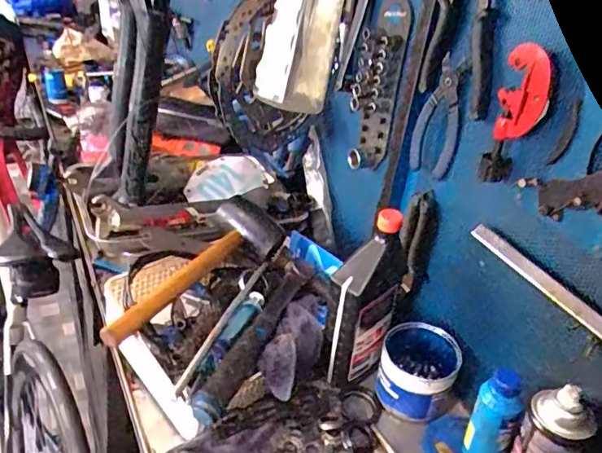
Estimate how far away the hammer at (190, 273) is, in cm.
78.0
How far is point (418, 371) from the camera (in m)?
0.691
